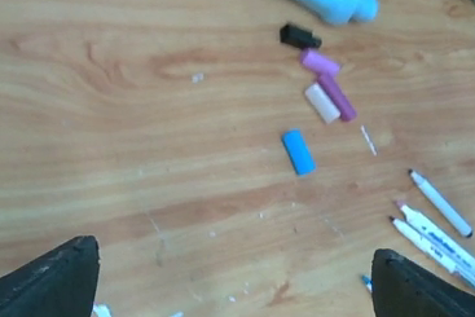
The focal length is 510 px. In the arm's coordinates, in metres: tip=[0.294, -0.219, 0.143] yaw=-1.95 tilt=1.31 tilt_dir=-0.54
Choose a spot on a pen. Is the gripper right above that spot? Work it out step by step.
Pen: pixel (422, 181)
Going straight down, the gripper lands at: (94, 310)
Error right in the picture ≈ 0.257 m
Error up in the picture ≈ 0.133 m
Picture right, in the arm's axes = (cos(yaw), sin(yaw)) = (cos(-1.95), sin(-1.95)) = (-0.370, -0.929)
Picture up, in the arm's axes = (-sin(yaw), cos(yaw)) = (0.929, -0.370)
Move = error right * picture right + error up * picture up = 0.257 * (-0.370, -0.929) + 0.133 * (0.929, -0.370) = (0.028, -0.288) m
Goal = tip + move = (0.294, -0.219) + (0.028, -0.288) = (0.322, -0.507) m
Distance to move = sqrt(0.028^2 + (-0.288)^2) = 0.289 m
Lined up (within 0.02 m)? 0.289 >= 0.02, so no
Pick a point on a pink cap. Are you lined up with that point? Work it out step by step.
Pink cap: pixel (312, 58)
Going straight down, the gripper lands at: (94, 310)
Error right in the picture ≈ 0.135 m
Error up in the picture ≈ 0.200 m
Picture right, in the arm's axes = (cos(yaw), sin(yaw)) = (cos(-1.95), sin(-1.95)) = (-0.370, -0.929)
Picture up, in the arm's axes = (-sin(yaw), cos(yaw)) = (0.929, -0.370)
Move = error right * picture right + error up * picture up = 0.135 * (-0.370, -0.929) + 0.200 * (0.929, -0.370) = (0.136, -0.199) m
Goal = tip + move = (0.294, -0.219) + (0.136, -0.199) = (0.430, -0.418) m
Distance to move = sqrt(0.136^2 + (-0.199)^2) = 0.241 m
Lined up (within 0.02 m)? 0.241 >= 0.02, so no
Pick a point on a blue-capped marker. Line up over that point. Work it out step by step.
Blue-capped marker: pixel (293, 139)
Going straight down, the gripper lands at: (94, 310)
Error right in the picture ≈ 0.119 m
Error up in the picture ≈ 0.128 m
Picture right, in the arm's axes = (cos(yaw), sin(yaw)) = (cos(-1.95), sin(-1.95)) = (-0.370, -0.929)
Picture up, in the arm's axes = (-sin(yaw), cos(yaw)) = (0.929, -0.370)
Move = error right * picture right + error up * picture up = 0.119 * (-0.370, -0.929) + 0.128 * (0.929, -0.370) = (0.075, -0.158) m
Goal = tip + move = (0.294, -0.219) + (0.075, -0.158) = (0.369, -0.377) m
Distance to move = sqrt(0.075^2 + (-0.158)^2) = 0.175 m
Lined up already (within 0.02 m)? 0.175 >= 0.02, so no
